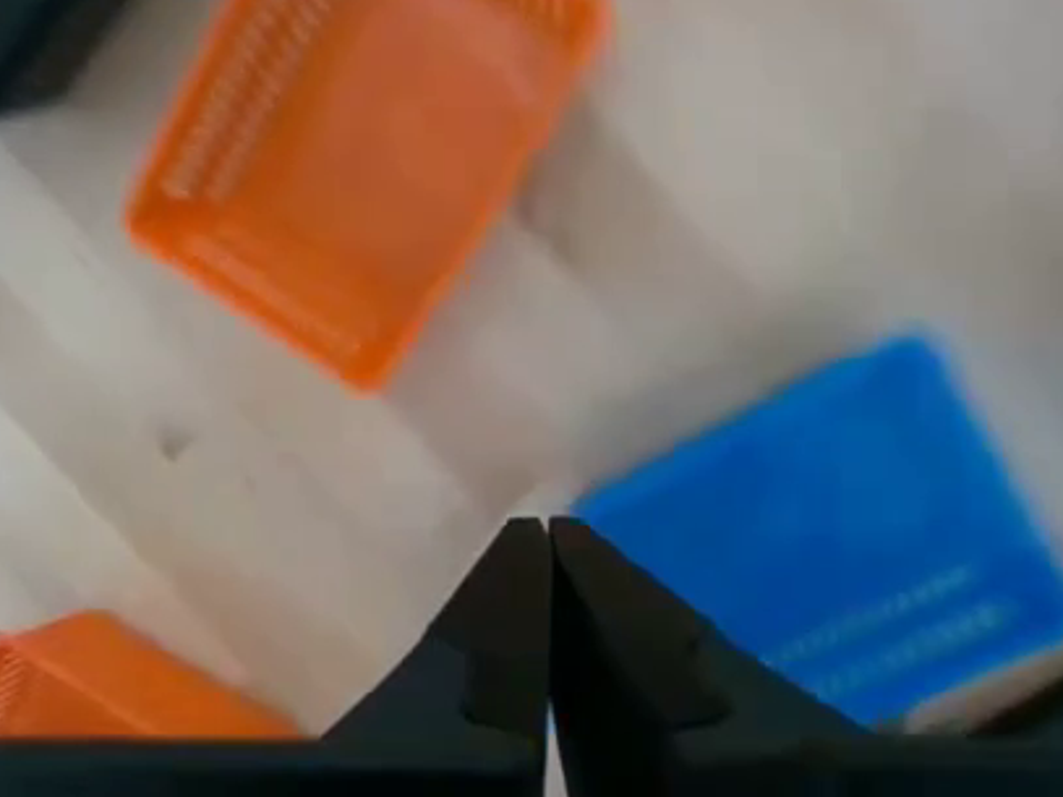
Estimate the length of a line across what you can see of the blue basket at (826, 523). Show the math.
Real size ≈ 13.6 cm
Opposite edges: (749, 409), (908, 707)
Apparent size = √((908 − 749)² + (707 − 409)²) = 338 px
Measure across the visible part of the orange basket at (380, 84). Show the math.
Real size ≈ 11.7 cm
Opposite edges: (218, 23), (504, 202)
Apparent size = √((504 − 218)² + (202 − 23)²) = 337 px
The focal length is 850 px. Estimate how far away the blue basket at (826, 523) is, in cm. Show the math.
Depth = focal length × real size / apparent size = 850 × 13.6 / 338 = 34.2 cm
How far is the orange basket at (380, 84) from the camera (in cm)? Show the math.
Depth = focal length × real size / apparent size = 850 × 11.7 / 337 = 29.5 cm
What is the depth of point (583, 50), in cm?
30.8
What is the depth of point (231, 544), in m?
0.394
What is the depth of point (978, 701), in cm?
32.9
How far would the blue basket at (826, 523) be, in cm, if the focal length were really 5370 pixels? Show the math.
Depth = focal length × real size / apparent size = 5370 × 13.6 / 338 = 216.1 cm
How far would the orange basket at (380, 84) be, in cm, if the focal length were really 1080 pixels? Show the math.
Depth = focal length × real size / apparent size = 1080 × 11.7 / 337 = 37.5 cm
